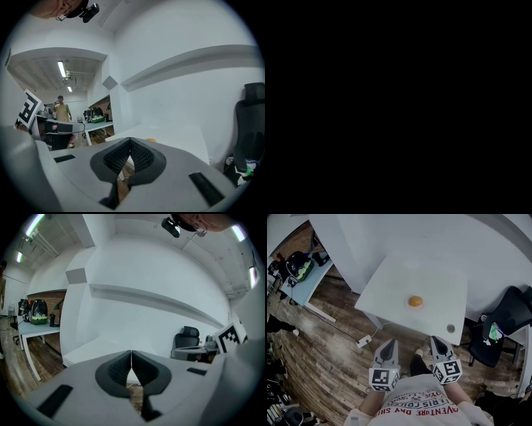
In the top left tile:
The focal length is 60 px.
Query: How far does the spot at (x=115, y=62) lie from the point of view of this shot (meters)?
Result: 1.015
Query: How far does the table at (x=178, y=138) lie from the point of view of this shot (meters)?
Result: 0.417
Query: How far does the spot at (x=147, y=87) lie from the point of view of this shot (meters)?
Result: 0.844
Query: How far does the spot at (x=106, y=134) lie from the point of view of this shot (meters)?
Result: 2.265
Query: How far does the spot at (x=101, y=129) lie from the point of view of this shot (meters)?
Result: 2.816
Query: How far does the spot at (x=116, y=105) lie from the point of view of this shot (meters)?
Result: 1.150
